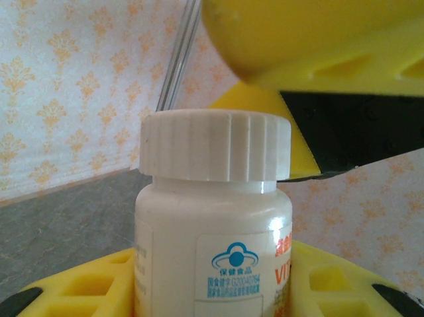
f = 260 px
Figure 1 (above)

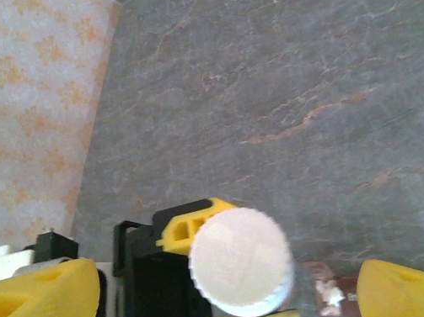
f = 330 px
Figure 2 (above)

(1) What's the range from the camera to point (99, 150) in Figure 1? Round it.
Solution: approximately 64 cm
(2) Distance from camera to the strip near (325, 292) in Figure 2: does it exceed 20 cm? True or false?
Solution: true
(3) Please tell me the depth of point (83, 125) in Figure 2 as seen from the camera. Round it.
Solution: approximately 73 cm
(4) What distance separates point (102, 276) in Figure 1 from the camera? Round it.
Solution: approximately 7 cm
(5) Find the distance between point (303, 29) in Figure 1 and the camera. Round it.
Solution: approximately 3 cm
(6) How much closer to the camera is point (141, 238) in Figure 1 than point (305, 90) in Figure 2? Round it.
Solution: 36 cm
